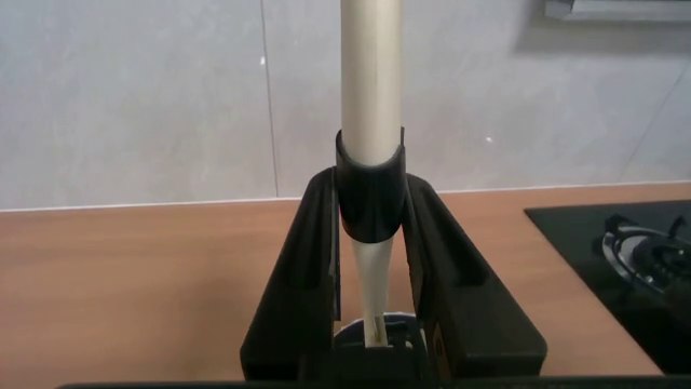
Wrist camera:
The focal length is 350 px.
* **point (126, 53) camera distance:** 53.4 cm
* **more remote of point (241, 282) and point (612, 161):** Point (612, 161)
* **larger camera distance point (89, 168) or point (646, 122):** Point (646, 122)
